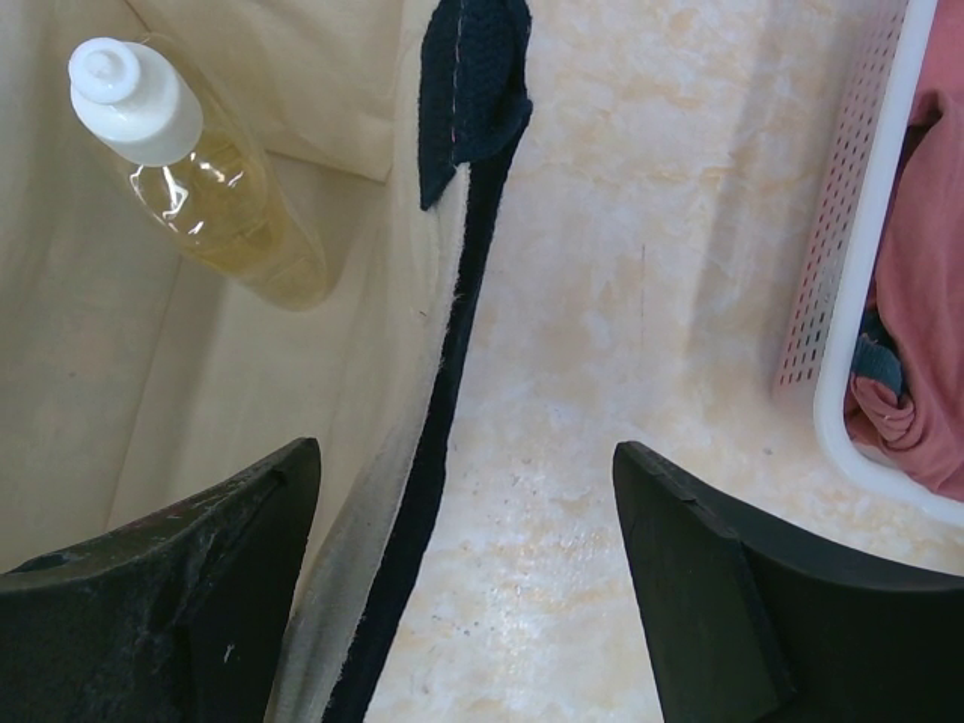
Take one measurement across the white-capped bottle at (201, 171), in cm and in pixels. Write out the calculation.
Real size ≈ 4.3 cm
Opposite edges: (151, 213), (249, 132)
Size in pixels = √((249 - 151)² + (213 - 132)²) = 127 px
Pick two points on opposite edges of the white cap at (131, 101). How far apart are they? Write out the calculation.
Real size ≈ 2.9 cm
Opposite edges: (98, 138), (167, 62)
Size in pixels = √((167 - 98)² + (138 - 62)²) = 103 px
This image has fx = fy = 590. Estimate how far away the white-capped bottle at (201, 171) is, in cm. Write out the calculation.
Distance from the camera = focal length × real size / size in pixels = 590 × 4.3 / 127 = 20.0 cm
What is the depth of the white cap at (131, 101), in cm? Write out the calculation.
Distance from the camera = focal length × real size / size in pixels = 590 × 2.9 / 103 = 16.6 cm
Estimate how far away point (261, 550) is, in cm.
10.6
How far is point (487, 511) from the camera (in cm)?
35.4
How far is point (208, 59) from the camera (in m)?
0.251
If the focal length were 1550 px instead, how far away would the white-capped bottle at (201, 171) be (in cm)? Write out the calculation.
Distance from the camera = focal length × real size / size in pixels = 1550 × 4.3 / 127 = 52.5 cm
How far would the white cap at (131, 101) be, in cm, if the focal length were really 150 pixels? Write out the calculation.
Distance from the camera = focal length × real size / size in pixels = 150 × 2.9 / 103 = 4.2 cm
